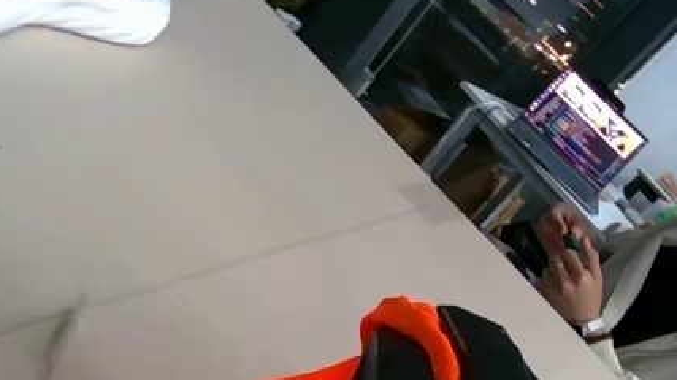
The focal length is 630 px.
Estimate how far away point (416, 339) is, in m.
0.082
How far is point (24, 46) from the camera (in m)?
0.376
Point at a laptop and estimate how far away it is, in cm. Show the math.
Location: (571, 130)
Edges: (538, 96), (616, 174)
Apparent span = √((616 - 538)² + (174 - 96)²) = 110 px
Physical span ≈ 26.8 cm
Depth = focal length × physical span / apparent span = 630 × 26.8 / 110 = 153.5 cm
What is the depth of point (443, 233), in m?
0.622
